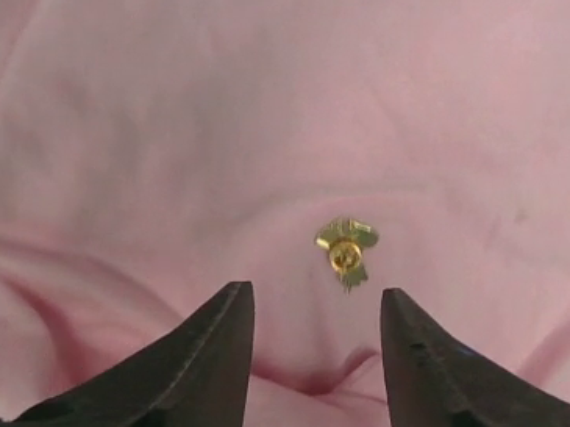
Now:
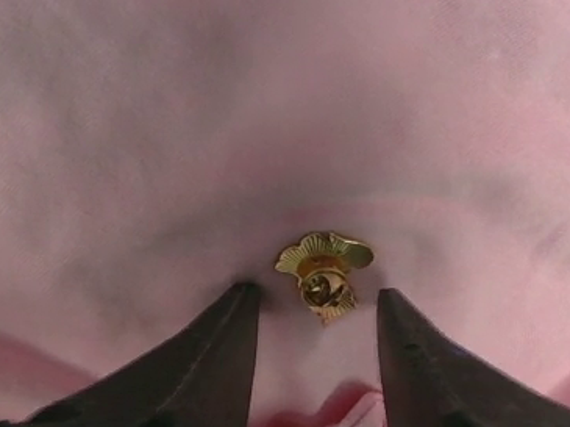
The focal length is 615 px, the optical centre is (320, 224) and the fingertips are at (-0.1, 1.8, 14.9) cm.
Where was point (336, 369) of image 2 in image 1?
[355, 330]
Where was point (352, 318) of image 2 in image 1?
[365, 286]
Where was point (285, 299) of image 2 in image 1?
[320, 267]
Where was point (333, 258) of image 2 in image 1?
[352, 239]
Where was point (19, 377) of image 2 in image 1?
[137, 308]
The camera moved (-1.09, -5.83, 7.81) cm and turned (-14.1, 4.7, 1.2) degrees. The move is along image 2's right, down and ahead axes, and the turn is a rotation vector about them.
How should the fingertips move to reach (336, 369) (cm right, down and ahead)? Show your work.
In image 1: (355, 330)
Lens distortion: small
Without the rotation = (355, 330) rotated by (14.1, -4.7, -1.2) degrees = (305, 177)
Disparity in y = 177 - 369 = -192 px
Pixels from centre = 177 - 224 = -47 px
Depth = (focal length * move down - pixels from centre * move ahead) / disparity = (615 * (-5.83) - (-47) * 7.81) / (-192) = (-3585.45 - (-367.07)) / (-192) = -3218.38 / (-192) = 16.8 cm
Right of the camera = (x - centre x) * depth / focal length = (336 - 320) * 16.8 / 615 = 0.4 cm
Down from the camera = (y - centre y) * depth / focal length = (369 - 224) * 16.8 / 615 = 4.0 cm
From the fingertips = (right, down, depth) - fingertips = (0.4, 4.0, 16.8) - (-0.1, 1.8, 14.9) = (0.5, 2.2, 1.9) cm
Would closing now pinch that exact spot? no
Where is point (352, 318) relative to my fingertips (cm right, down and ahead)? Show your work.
In image 1: (365, 286)
Lens distortion: small
Without the rotation = (365, 286) rotated by (14.1, -4.7, -1.2) degrees = (314, 133)
Disparity in y = 133 - 318 = -185 px
Pixels from centre = 133 - 224 = -91 px
Depth = (focal length * move down - pixels from centre * move ahead) / disparity = (615 * (-5.83) - (-91) * 7.81) / (-185) = (-3585.45 - (-710.71)) / (-185) = -2874.74 / (-185) = 15.5 cm
Right of the camera = (x - centre x) * depth / focal length = (352 - 320) * 15.5 / 615 = 0.8 cm
Down from the camera = (y - centre y) * depth / focal length = (318 - 224) * 15.5 / 615 = 2.4 cm
From the fingertips = (right, down, depth) - fingertips = (0.8, 2.4, 15.5) - (-0.1, 1.8, 14.9) = (0.9, 0.6, 0.6) cm
Would closing now pinch that exact spot? yes
